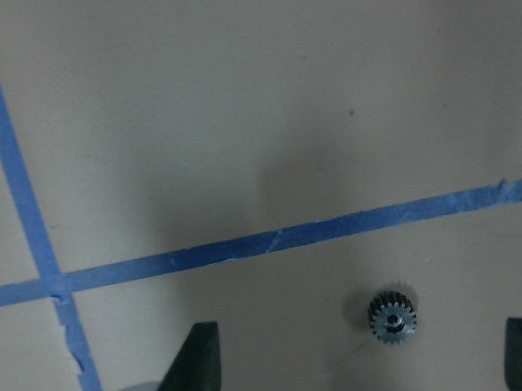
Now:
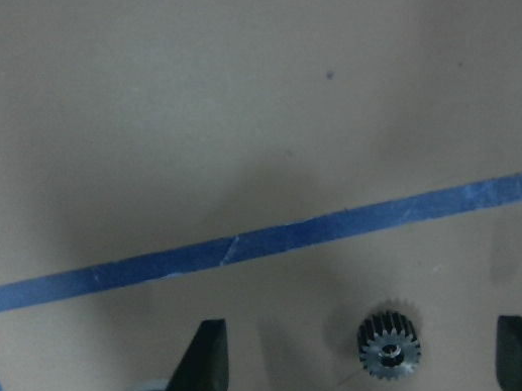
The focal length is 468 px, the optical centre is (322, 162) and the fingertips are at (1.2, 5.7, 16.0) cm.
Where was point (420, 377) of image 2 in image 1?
[416, 345]
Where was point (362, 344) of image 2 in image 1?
[371, 314]
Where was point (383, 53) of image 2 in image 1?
[389, 98]
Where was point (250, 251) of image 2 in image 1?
[289, 242]
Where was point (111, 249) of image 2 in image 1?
[186, 239]
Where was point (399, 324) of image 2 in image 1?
[400, 300]
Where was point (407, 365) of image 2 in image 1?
[406, 331]
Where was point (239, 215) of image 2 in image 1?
[282, 215]
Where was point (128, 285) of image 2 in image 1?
[197, 267]
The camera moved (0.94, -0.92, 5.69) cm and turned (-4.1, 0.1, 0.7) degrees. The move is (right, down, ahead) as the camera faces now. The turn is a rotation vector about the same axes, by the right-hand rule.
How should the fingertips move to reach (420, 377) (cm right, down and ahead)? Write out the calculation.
Match in image 1: (416, 345)
Lens distortion: small
Without the rotation = (416, 345) rotated by (4.1, -0.1, -0.7) degrees = (415, 306)
Parallax in y = 306 - 377 = -71 px
Pixels from centre = 306 - 162 = 144 px
Depth = (focal length * move down - pixels from centre * move ahead) / parallax = (468 * (-0.92) - 144 * 5.69) / (-71) = (-430.56 - 819.36) / (-71) = -1249.92 / (-71) = 17.6 cm
Right of the camera = (x - centre x) * depth / focal length = (420 - 322) * 17.6 / 468 = 3.7 cm
Down from the camera = (y - centre y) * depth / focal length = (377 - 162) * 17.6 / 468 = 8.1 cm
Offset = (right, down, depth) - fingertips = (3.7, 8.1, 17.6) - (1.2, 5.7, 16.0) = (2.5, 2.4, 1.6) cm
Between the fingers? no
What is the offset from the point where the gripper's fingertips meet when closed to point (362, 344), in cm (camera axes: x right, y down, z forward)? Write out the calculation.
Match in image 1: (371, 314)
Lens distortion: small
Without the rotation = (371, 314) rotated by (4.1, -0.1, -0.7) degrees = (371, 277)
Parallax in y = 277 - 344 = -67 px
Pixels from centre = 277 - 162 = 115 px
Depth = (focal length * move down - pixels from centre * move ahead) / parallax = (468 * (-0.92) - 115 * 5.69) / (-67) = (-430.56 - 654.35) / (-67) = -1084.91 / (-67) = 16.2 cm
Right of the camera = (x - centre x) * depth / focal length = (362 - 322) * 16.2 / 468 = 1.4 cm
Down from the camera = (y - centre y) * depth / focal length = (344 - 162) * 16.2 / 468 = 6.3 cm
Offset = (right, down, depth) - fingertips = (1.4, 6.3, 16.2) - (1.2, 5.7, 16.0) = (0.2, 0.6, 0.2) cm
Between the fingers? yes
